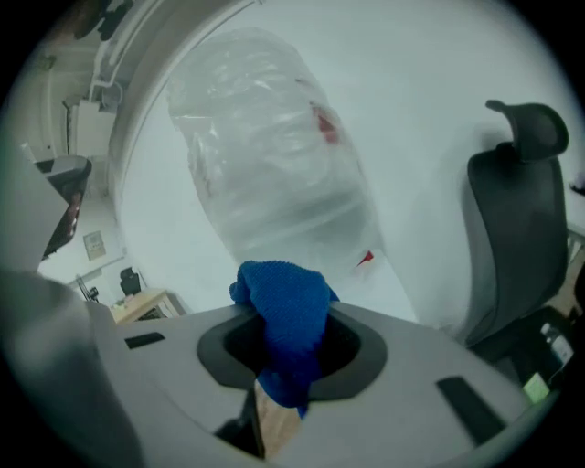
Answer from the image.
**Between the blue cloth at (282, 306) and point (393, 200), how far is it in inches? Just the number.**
13.7

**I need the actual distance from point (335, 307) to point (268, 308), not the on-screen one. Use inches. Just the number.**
1.8

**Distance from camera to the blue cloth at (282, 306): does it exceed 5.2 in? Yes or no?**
No.

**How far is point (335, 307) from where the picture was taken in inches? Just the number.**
3.3

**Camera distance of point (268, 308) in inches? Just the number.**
2.9

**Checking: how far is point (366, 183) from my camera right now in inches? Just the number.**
11.6

